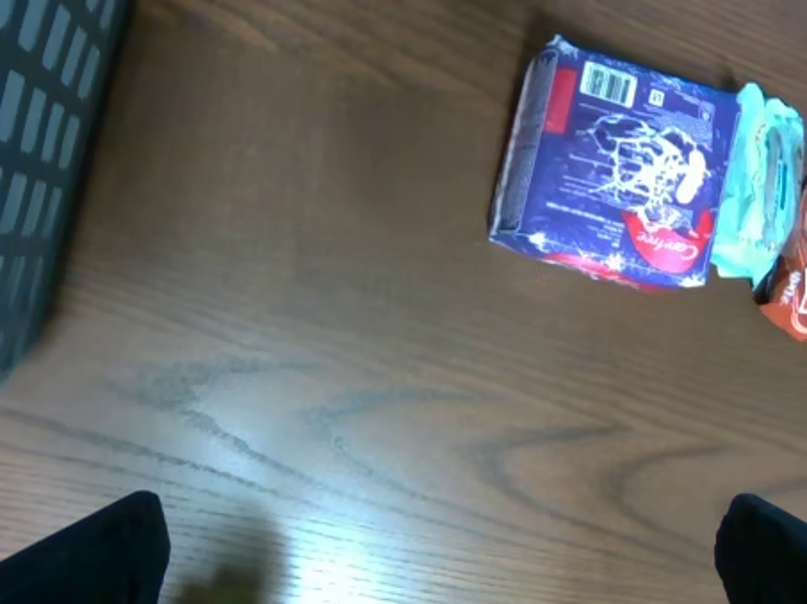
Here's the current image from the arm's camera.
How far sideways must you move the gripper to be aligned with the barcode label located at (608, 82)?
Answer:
Around 4 inches to the right.
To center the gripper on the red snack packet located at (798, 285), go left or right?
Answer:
That's right.
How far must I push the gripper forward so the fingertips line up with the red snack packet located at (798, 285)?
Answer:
Looks like 12 inches.
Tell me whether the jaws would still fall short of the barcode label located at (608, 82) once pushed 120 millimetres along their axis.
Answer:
yes
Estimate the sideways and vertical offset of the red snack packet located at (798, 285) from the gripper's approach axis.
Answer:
Move the gripper 10 inches to the right and 3 inches down.
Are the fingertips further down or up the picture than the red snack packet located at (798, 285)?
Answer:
In the picture, the fingertips appear further down.
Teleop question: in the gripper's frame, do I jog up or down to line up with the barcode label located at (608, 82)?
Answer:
In the end effector's frame, the vertical direction toward the barcode label located at (608, 82) is up.
